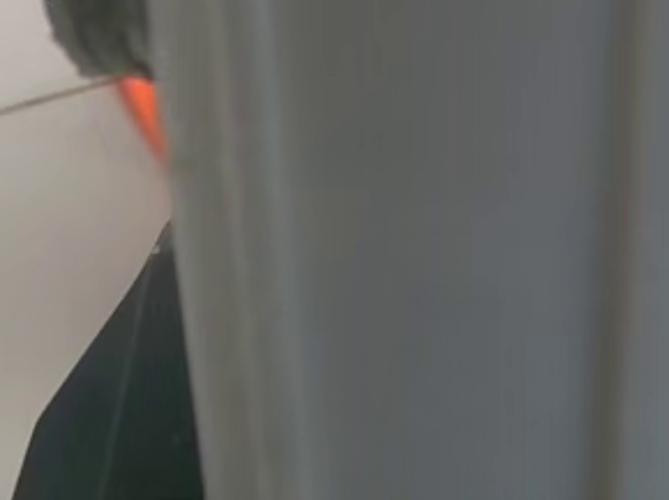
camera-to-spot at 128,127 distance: 0.391 m.
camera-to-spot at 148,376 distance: 0.068 m.
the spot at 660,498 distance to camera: 0.060 m.
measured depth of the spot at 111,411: 0.066 m.
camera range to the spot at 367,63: 0.049 m.
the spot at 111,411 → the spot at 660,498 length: 0.037 m.
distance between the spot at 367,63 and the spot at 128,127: 0.357 m.
